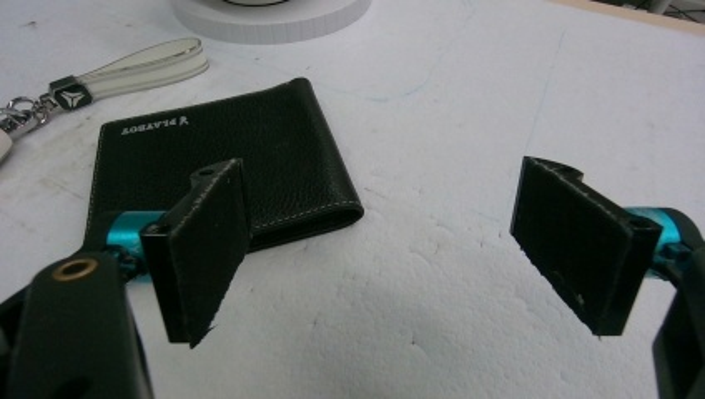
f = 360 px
### Please report the distance between the lens and the point at (251,333).
A: 47.4cm
B: 13.5cm
C: 20.5cm
D: 31.2cm
B

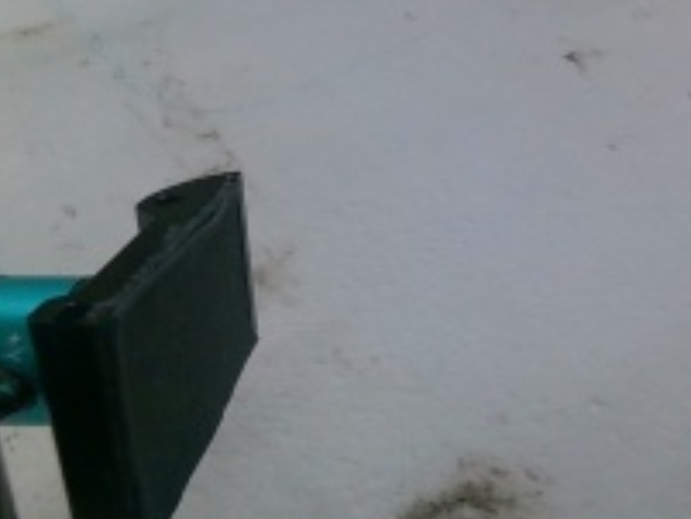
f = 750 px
### Please report the distance between the lens and the point at (149,256).
A: 12.9cm
B: 8.3cm
B

